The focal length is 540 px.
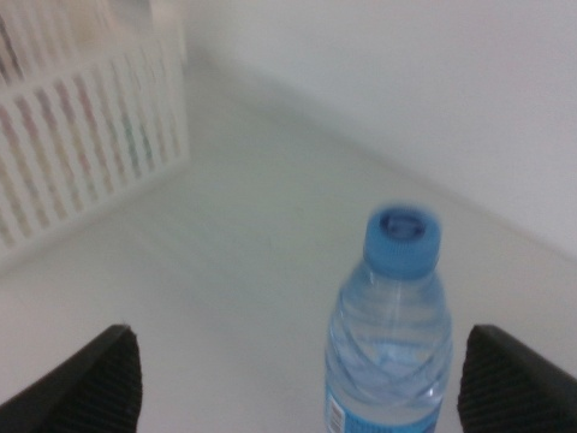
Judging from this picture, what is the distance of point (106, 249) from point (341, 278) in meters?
0.206

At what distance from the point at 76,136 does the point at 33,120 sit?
4.2 centimetres

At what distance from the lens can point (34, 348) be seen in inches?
15.46

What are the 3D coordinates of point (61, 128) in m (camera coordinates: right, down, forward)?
(-0.174, -0.068, 0.415)

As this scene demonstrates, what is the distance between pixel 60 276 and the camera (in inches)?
17.63

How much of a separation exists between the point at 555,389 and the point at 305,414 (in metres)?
0.278

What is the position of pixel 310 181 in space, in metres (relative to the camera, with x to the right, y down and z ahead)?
(0.022, -0.035, 0.540)

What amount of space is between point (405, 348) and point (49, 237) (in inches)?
13.26

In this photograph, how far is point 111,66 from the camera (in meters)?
0.419

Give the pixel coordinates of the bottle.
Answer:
(393, 325)

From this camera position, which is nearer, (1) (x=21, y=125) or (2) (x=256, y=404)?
(2) (x=256, y=404)

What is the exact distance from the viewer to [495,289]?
16.61 inches

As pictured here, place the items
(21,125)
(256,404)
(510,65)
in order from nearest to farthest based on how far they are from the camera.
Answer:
(256,404) < (21,125) < (510,65)

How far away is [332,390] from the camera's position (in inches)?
11.45

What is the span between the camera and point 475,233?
471mm

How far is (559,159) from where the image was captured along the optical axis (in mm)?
419

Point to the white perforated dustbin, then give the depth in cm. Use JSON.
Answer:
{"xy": [49, 143], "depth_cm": 41.4}

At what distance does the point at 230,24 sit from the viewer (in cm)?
65.6

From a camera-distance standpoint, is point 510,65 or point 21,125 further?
point 510,65
